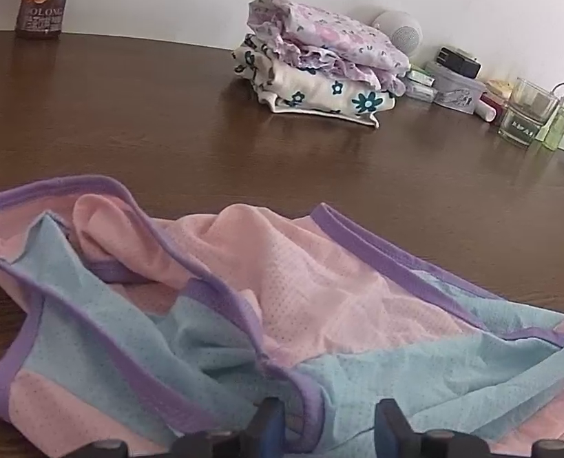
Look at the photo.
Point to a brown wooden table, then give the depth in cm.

(x=399, y=178), 48 centimetres

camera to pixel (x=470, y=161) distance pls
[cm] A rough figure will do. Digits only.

61

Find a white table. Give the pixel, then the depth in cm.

not found

